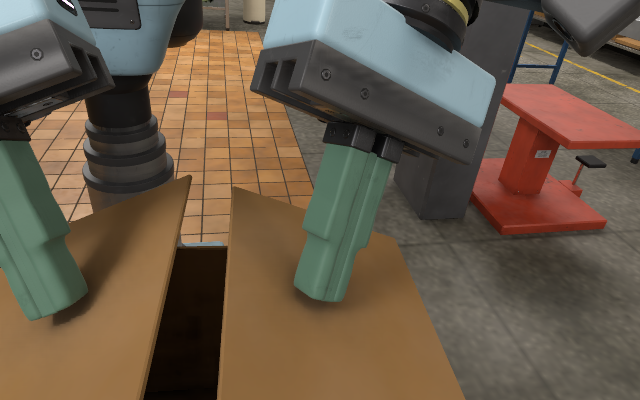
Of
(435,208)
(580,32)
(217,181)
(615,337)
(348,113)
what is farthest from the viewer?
(217,181)

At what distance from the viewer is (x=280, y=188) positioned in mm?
2012

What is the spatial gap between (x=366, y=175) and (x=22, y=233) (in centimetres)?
14.9

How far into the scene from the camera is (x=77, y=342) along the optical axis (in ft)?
0.59

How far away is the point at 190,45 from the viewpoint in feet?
12.93

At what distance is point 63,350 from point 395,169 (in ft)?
6.59

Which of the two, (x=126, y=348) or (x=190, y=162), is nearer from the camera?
(x=126, y=348)

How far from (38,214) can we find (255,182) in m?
1.87

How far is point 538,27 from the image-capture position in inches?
248.46

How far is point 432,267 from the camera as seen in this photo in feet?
5.36

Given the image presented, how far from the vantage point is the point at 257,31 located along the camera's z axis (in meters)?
4.63

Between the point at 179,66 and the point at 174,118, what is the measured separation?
1.03 m

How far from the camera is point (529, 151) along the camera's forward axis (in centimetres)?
192.2

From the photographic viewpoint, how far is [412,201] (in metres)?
1.94

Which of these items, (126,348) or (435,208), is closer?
(126,348)

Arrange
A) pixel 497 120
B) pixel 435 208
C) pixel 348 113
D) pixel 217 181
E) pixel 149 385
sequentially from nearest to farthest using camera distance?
pixel 348 113
pixel 149 385
pixel 435 208
pixel 217 181
pixel 497 120

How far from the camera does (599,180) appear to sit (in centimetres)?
235.5

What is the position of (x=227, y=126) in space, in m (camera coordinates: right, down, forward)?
(-0.537, -0.427, 2.540)

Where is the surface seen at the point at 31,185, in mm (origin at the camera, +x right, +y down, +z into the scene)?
(-121, -6, 184)

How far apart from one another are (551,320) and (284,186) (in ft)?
3.91

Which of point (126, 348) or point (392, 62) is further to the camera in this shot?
point (392, 62)

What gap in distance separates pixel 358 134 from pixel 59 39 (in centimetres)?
12.3

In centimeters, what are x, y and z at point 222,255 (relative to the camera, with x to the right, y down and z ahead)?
(-6.7, 3.8, 30.2)
